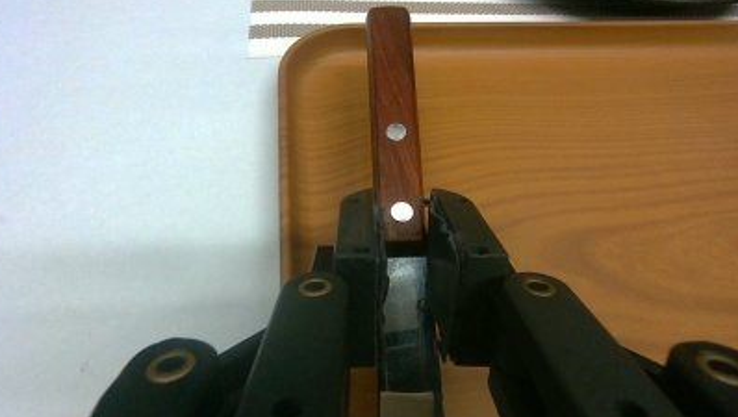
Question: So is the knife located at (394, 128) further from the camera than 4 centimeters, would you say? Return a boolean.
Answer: True

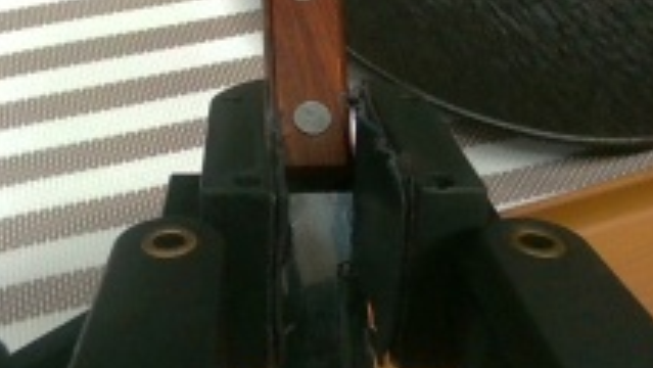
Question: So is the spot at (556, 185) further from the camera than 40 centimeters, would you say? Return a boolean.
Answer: False

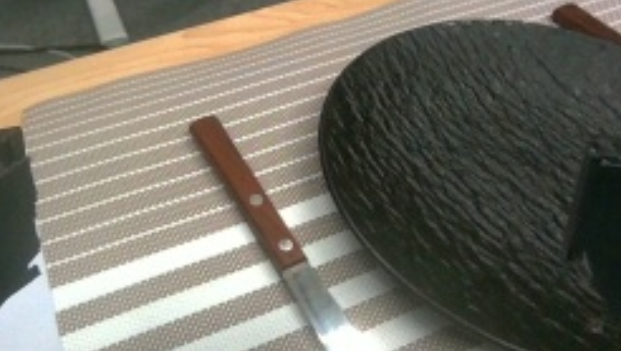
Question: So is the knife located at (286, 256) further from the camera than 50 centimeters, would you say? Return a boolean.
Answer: False

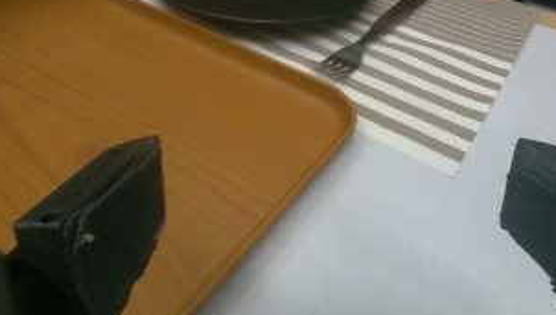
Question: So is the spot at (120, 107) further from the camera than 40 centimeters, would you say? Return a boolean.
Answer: False

